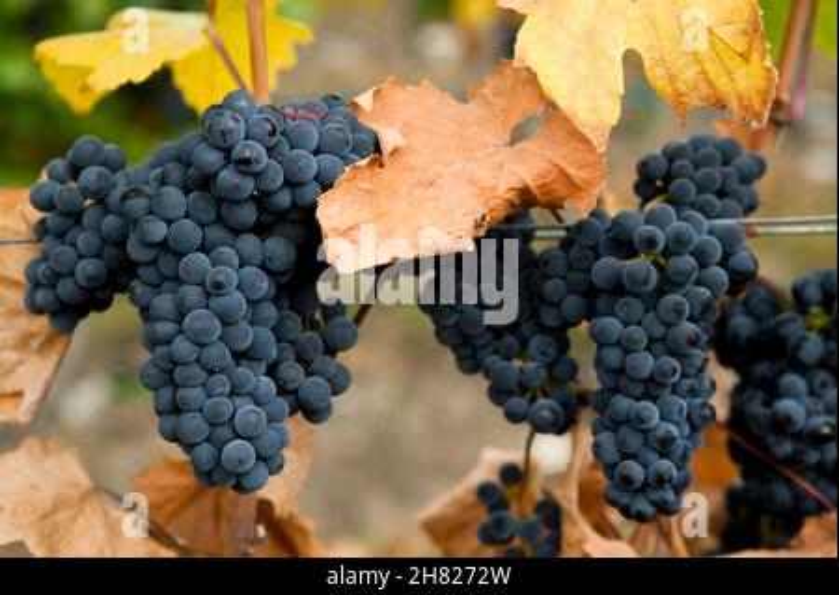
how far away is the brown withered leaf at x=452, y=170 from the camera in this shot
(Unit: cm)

It's roughly 72.6 cm from the lens.

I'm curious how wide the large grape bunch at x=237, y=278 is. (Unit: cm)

I'd put it at 12.3 cm.

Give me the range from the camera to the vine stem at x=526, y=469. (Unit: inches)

About 33.8 in.

